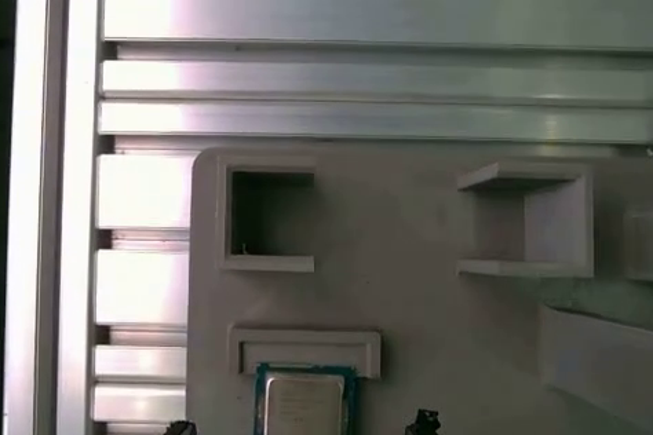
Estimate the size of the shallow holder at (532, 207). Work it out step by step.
Real size ~ 3.9 cm
Opposite edges: (525, 163), (525, 276)
Size in pixels = 276 - 163 = 113 px
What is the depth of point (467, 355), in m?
0.219
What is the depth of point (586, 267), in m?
0.180
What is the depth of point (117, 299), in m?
0.229
